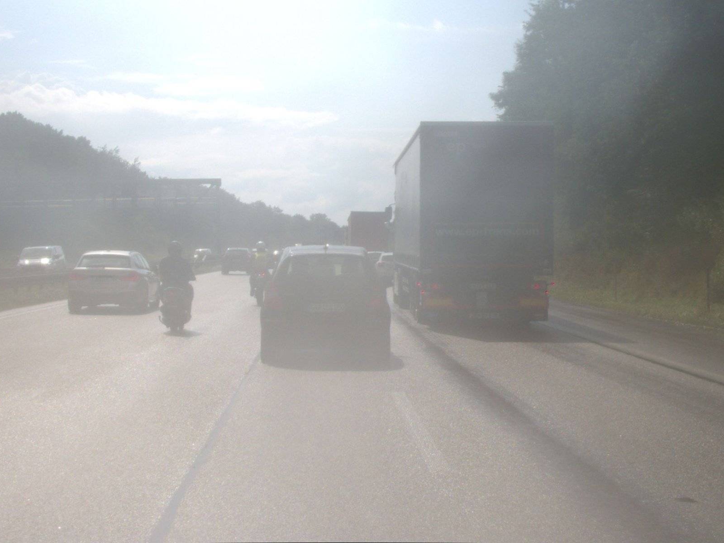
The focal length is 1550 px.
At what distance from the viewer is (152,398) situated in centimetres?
1559

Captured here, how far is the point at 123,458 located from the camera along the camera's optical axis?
438 inches

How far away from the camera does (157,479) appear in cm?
1024

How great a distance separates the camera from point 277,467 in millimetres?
10650

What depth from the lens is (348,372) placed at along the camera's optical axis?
62.9 feet

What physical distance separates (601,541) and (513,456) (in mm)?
3353

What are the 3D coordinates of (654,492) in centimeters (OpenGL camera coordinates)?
(185, -139, -986)

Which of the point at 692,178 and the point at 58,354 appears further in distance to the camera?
the point at 692,178

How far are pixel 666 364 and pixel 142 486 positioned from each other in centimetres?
1230

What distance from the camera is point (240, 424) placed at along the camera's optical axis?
13532 mm

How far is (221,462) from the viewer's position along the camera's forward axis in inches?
434

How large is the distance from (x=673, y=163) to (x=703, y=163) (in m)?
3.59

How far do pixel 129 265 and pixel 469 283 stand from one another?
324 inches

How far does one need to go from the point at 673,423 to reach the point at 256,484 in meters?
5.07

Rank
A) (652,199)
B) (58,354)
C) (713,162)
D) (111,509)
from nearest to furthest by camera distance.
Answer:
(111,509), (58,354), (713,162), (652,199)

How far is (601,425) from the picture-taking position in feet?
44.3

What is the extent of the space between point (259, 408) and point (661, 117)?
41.0 meters

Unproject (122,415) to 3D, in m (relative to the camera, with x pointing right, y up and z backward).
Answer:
(-2.17, -1.29, -14.01)

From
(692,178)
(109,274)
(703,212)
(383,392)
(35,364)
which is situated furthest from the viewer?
(692,178)

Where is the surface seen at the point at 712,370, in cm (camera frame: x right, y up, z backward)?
(446, -126, -1986)

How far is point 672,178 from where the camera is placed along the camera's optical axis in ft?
208

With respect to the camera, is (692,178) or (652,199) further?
(652,199)

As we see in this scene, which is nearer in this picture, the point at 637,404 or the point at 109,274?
the point at 637,404
